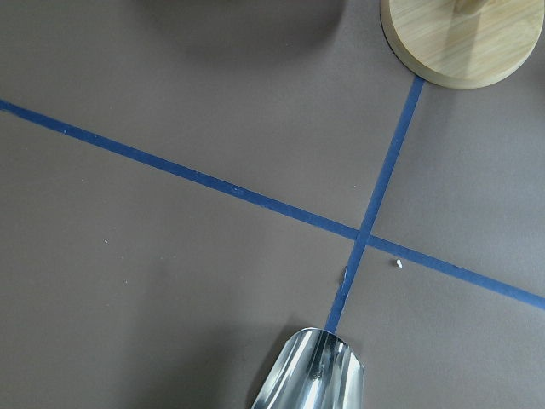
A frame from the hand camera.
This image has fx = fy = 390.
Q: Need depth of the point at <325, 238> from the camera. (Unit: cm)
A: 35.8cm
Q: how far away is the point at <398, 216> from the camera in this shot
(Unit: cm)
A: 36.1cm
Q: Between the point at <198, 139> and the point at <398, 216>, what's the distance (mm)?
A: 197mm
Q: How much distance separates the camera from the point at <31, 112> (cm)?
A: 36.1cm
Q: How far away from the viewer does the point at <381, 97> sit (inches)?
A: 14.5in
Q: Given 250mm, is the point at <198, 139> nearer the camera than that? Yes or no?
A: no
